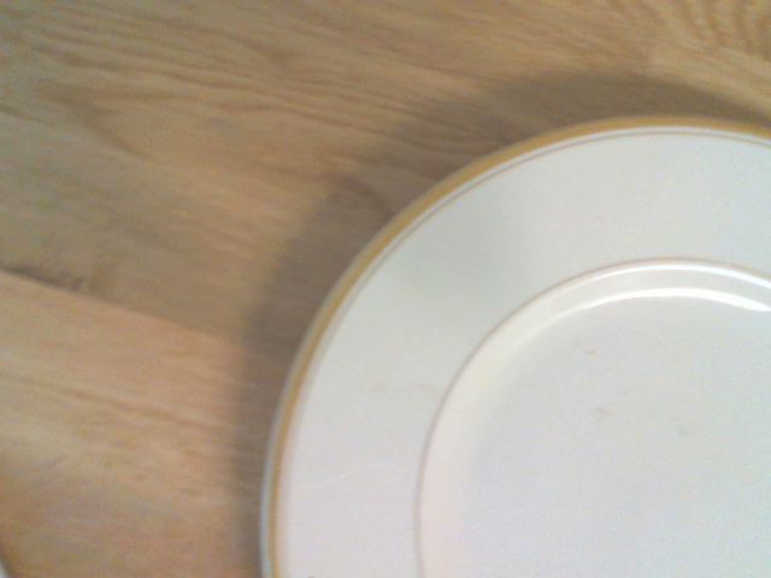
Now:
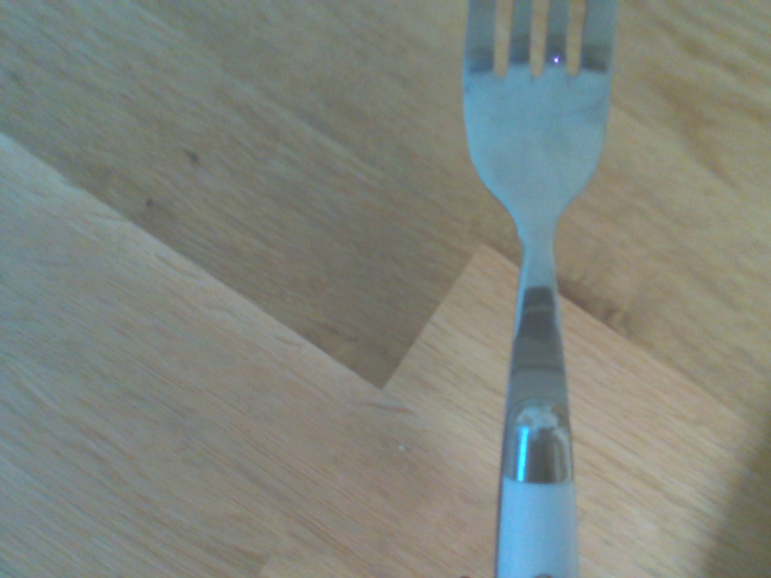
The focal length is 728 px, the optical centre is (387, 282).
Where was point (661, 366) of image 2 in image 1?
[136, 315]
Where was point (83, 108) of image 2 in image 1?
out of view
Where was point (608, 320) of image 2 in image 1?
[79, 289]
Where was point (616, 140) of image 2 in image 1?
[35, 146]
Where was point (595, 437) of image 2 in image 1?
[99, 390]
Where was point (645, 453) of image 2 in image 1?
[145, 389]
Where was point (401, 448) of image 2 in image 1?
out of view
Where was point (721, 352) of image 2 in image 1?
[180, 288]
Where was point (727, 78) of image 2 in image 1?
[108, 74]
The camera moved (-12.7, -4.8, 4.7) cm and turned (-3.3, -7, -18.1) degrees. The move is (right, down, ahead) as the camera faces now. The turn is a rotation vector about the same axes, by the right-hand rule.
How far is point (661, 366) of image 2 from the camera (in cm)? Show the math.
In image 1: (136, 315)
Lens distortion: small
Without the rotation = (136, 315) rotated by (3.3, 7, 18.1) degrees = (239, 210)
Disparity in x = 239 - 661 = -422 px
Pixels from centre = 239 - 387 = -148 px
Depth = (focal length * move right - pixels from centre * move ahead) / disparity = (728 * (-12.7) - (-148) * 4.7) / (-422) = (-9245.6 - (-695.6)) / (-422) = -8550 / (-422) = 20.3 cm
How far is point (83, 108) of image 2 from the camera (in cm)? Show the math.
In image 1: out of view, so can't triangulate
Depth ≈ 20.5 cm
